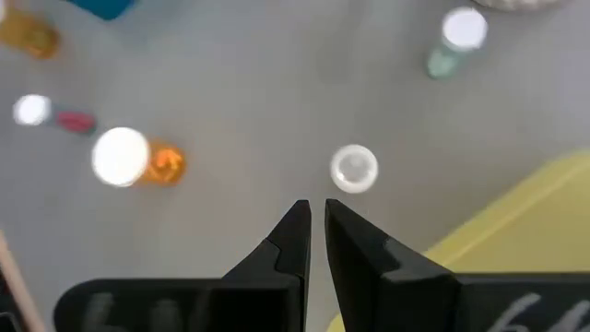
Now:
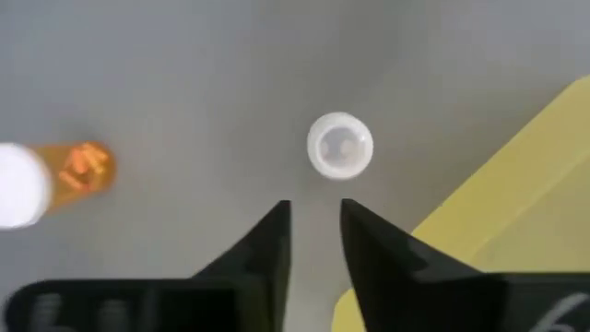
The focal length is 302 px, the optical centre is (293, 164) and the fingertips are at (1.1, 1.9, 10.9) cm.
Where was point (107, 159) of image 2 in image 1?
[181, 160]
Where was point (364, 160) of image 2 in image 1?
[370, 181]
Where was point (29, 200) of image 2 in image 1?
[132, 167]
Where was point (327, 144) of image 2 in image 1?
[344, 165]
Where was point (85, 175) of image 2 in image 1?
[162, 170]
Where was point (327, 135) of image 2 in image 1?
[346, 158]
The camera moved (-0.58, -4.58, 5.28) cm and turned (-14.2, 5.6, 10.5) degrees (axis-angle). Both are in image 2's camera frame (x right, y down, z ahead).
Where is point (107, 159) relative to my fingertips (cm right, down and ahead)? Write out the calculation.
In image 1: (181, 160)
Lens distortion: small
Without the rotation = (181, 160) rotated by (14.2, -5.6, -10.5) degrees = (137, 107)
Parallax in y = 107 - 159 = -52 px
Pixels from centre = 107 - 164 = -57 px
Depth = (focal length × move down - pixels from centre × move ahead) / parallax = (302 × (-4.58) - (-57) × 5.28) / (-52) = (-1383.16 - (-300.96)) / (-52) = -1082.2 / (-52) = 20.8 cm
Right of the camera = (x - centre x) × depth / focal length = (107 - 293) × 20.8 / 302 = -12.8 cm
Down from the camera = (y - centre y) × depth / focal length = (159 - 164) × 20.8 / 302 = -0.3 cm
Offset = (right, down, depth) - fingertips = (-12.8, -0.3, 20.8) - (1.1, 1.9, 10.9) = (-13.9, -2.2, 9.9) cm
Between the fingers? no
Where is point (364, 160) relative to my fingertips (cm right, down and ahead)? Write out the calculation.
In image 1: (370, 181)
Lens distortion: small
Without the rotation = (370, 181) rotated by (14.2, -5.6, -10.5) degrees = (336, 94)
Parallax in y = 94 - 160 = -66 px
Pixels from centre = 94 - 164 = -70 px
Depth = (focal length × move down - pixels from centre × move ahead) / parallax = (302 × (-4.58) - (-70) × 5.28) / (-66) = (-1383.16 - (-369.6)) / (-66) = -1013.56 / (-66) = 15.4 cm
Right of the camera = (x - centre x) × depth / focal length = (364 - 293) × 15.4 / 302 = 3.6 cm
Down from the camera = (y - centre y) × depth / focal length = (160 - 164) × 15.4 / 302 = -0.2 cm
Offset = (right, down, depth) - fingertips = (3.6, -0.2, 15.4) - (1.1, 1.9, 10.9) = (2.5, -2.1, 4.5) cm
Between the fingers? no
